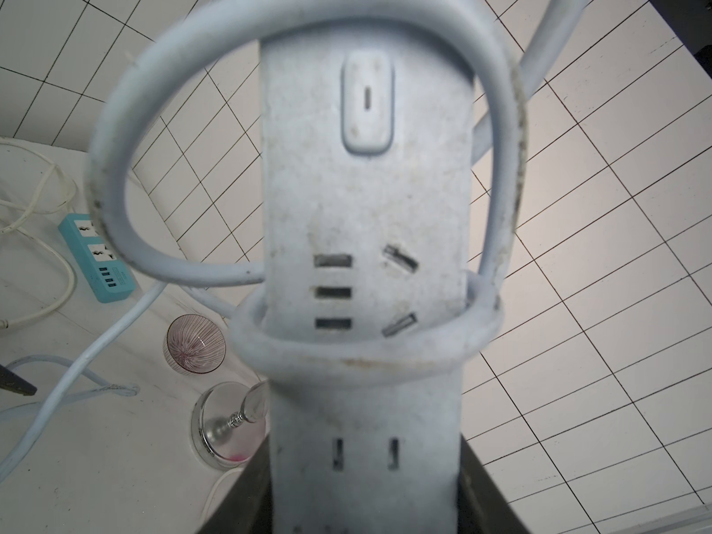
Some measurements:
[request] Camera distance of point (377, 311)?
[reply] 2.7 inches.
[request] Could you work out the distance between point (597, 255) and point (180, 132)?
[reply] 34.3 inches.
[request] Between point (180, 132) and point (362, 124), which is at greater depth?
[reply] Point (180, 132).
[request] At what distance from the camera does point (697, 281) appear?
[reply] 16.7 inches.
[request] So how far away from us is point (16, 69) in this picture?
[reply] 20.3 inches.
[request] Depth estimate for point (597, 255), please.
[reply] 18.3 inches.
